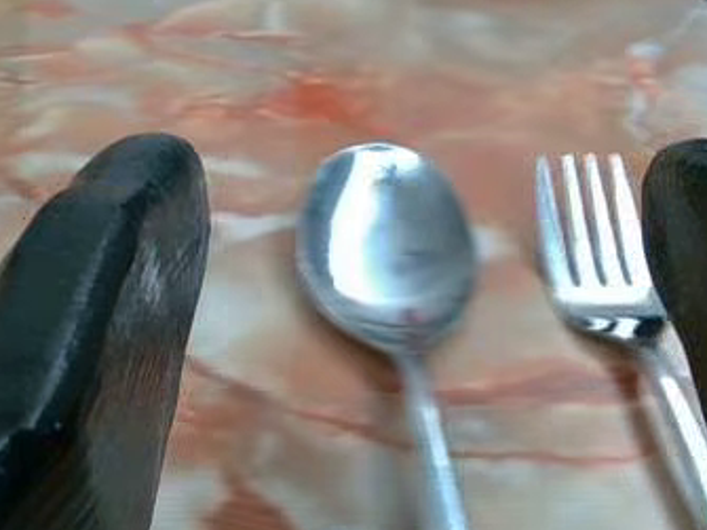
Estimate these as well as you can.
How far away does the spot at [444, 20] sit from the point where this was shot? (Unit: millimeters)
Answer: Estimated at 300 mm.
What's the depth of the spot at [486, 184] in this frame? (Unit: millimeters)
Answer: 212 mm or so.
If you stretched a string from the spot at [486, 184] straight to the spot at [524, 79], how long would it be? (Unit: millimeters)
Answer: Around 68 mm, point to point.
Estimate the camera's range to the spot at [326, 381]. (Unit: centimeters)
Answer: About 16 cm from the camera.
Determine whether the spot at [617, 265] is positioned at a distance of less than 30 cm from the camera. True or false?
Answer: true
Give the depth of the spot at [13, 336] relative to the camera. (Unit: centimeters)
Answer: 6 cm or so.
